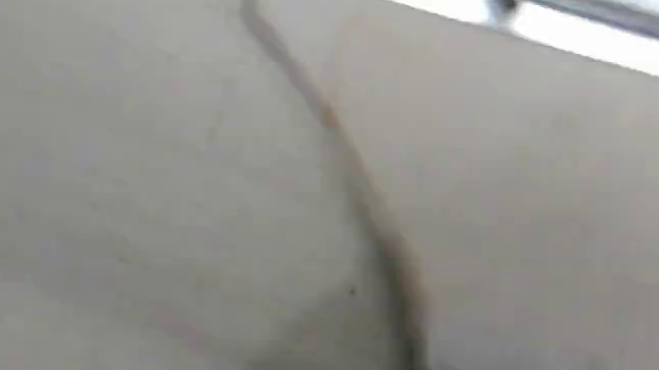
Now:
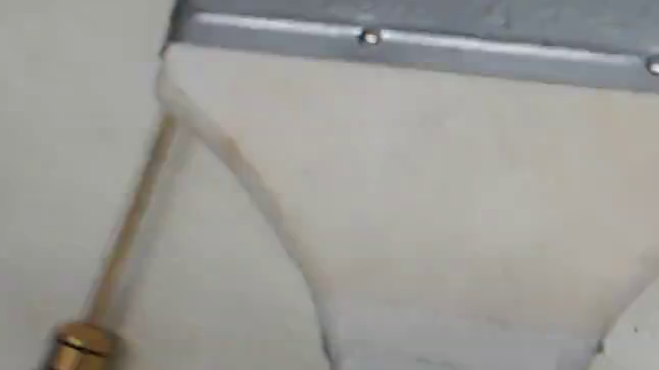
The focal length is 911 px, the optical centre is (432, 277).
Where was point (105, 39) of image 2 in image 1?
out of view
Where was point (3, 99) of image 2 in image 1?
out of view
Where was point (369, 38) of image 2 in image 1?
moved
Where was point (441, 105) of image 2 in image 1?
moved
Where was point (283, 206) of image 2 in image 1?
moved
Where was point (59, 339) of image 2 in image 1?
out of view
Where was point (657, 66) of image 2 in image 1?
moved
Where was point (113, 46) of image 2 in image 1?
out of view
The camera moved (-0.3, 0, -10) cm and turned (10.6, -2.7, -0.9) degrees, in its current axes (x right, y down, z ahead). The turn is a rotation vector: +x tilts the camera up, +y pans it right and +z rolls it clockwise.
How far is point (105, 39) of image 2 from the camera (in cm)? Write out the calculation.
Same point in image 1: out of view, so can't triangulate
Depth ≈ 21.8 cm
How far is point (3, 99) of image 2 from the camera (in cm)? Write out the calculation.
Same point in image 1: out of view, so can't triangulate
Depth ≈ 21.8 cm
